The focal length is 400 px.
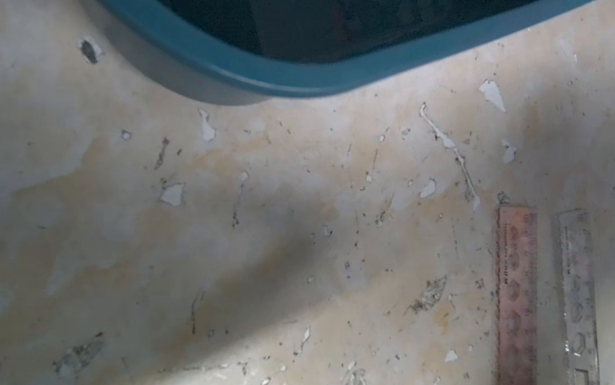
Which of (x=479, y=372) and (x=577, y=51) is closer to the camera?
(x=479, y=372)

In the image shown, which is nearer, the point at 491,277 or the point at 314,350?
the point at 314,350

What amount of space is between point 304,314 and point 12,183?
100 millimetres

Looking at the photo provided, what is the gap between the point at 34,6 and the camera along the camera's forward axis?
0.125m

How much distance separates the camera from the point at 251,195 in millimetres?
149

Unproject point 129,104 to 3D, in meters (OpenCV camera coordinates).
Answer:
(-0.055, -0.025, 0.134)

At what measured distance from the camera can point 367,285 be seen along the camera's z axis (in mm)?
167

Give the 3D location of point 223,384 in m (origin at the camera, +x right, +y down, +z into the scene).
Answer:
(-0.029, 0.064, 0.141)

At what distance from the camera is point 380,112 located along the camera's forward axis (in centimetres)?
17.3

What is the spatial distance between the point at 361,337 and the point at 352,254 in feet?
0.110

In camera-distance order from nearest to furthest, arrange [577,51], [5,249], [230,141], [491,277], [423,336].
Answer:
[5,249]
[230,141]
[423,336]
[491,277]
[577,51]

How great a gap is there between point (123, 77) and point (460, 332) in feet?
0.567

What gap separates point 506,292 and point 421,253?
0.062 meters

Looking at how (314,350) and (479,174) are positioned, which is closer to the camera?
(314,350)

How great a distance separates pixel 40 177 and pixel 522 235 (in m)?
0.214

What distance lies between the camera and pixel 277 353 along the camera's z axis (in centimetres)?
15.0

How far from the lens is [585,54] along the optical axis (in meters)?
0.239

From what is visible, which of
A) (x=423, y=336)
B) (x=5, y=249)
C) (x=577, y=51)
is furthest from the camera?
(x=577, y=51)

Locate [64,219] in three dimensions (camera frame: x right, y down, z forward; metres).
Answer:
(-0.071, 0.008, 0.126)

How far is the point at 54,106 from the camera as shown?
126 mm

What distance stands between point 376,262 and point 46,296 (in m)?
0.116

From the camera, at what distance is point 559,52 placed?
228 mm

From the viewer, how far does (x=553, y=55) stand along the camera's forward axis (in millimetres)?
226
